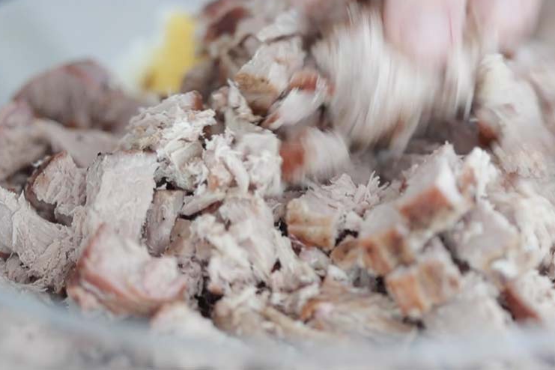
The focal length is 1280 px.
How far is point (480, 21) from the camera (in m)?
0.33
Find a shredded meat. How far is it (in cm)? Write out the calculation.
Location: (123, 276)
Endpoints: (77, 267), (183, 289)
Size in the image = sqrt((183 - 77)^2 + (289 - 267)^2) = 108 px
Physical size ≈ 2.3 cm
Depth = focal length * physical size / size in the image = 1280 * 2.3 / 108 = 27.3 cm
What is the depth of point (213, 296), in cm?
28.4
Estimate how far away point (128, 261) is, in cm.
27.3
